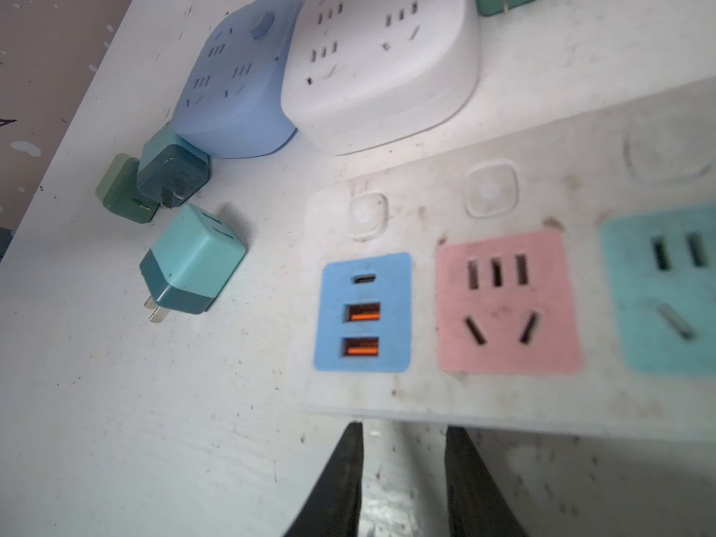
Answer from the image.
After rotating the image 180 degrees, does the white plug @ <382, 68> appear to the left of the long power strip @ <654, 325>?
no
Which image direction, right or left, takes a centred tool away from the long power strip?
left
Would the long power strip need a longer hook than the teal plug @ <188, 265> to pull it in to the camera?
no
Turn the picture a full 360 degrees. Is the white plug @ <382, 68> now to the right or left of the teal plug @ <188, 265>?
right
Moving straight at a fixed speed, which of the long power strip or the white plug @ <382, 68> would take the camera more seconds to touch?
the white plug
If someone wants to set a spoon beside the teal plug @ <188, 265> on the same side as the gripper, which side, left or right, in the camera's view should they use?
right
